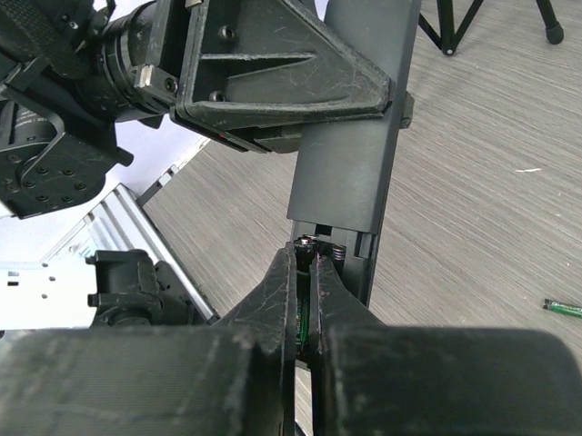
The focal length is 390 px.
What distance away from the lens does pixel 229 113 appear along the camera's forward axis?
0.521 feet

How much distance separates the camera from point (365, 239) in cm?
13.8

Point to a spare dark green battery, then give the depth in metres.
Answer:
[570,309], 0.345 metres

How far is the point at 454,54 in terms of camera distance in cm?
53.8

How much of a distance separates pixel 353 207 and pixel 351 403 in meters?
0.110

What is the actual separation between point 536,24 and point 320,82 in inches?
20.60

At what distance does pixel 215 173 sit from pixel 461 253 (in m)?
0.387

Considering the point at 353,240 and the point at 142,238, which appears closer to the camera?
the point at 353,240

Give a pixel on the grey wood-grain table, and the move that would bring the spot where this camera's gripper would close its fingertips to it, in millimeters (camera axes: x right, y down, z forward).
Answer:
(507, 135), offset (252, -115, 301)

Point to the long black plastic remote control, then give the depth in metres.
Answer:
(351, 154), 0.142 metres

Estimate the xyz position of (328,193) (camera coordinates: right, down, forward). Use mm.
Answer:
(14, -9, 144)

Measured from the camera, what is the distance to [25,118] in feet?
0.818

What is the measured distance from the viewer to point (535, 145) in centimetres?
43.1

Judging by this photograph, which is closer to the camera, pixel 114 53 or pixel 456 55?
pixel 114 53

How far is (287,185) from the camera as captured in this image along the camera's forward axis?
0.557m

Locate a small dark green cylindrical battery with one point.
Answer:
(300, 312)

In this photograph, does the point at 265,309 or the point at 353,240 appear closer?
the point at 265,309

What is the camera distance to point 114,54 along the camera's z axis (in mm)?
211

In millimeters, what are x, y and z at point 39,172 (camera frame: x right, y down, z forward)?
(-156, -29, 253)

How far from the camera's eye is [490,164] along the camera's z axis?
0.444 metres

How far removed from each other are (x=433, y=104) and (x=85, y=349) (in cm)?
54.8
